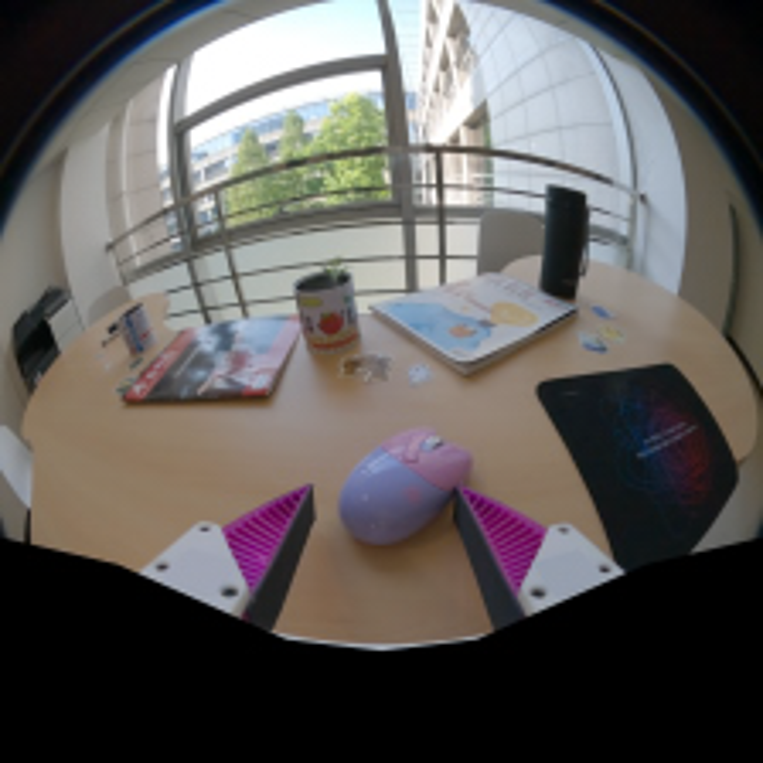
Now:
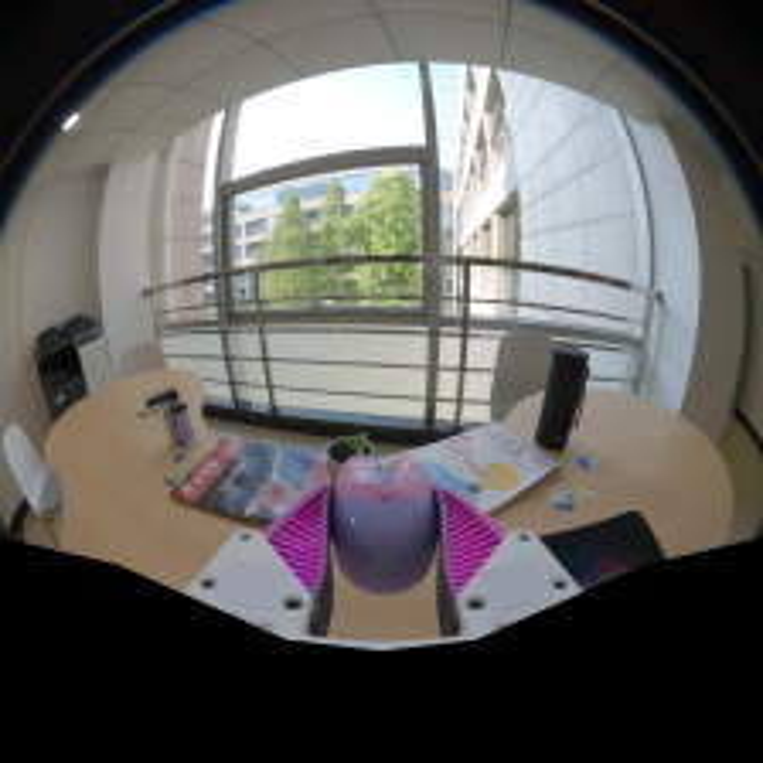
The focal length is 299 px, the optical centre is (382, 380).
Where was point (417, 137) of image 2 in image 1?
[376, 48]
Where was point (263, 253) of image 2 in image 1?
[222, 173]
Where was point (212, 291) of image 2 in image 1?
[174, 222]
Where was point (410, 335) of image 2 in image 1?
[383, 225]
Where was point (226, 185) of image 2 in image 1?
[179, 123]
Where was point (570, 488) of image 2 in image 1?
[596, 332]
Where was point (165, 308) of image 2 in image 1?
[129, 254]
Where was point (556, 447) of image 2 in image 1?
[566, 295]
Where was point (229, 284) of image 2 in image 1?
[190, 211]
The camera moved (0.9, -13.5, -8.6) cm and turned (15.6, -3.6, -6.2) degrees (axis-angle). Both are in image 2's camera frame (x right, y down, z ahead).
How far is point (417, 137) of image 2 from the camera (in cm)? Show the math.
Same point in image 1: (376, 48)
Lens distortion: too large to triangulate
Depth: about 132.1 cm
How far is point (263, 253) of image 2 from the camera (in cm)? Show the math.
Same point in image 1: (222, 173)
Lens distortion: too large to triangulate
Depth: about 178.4 cm
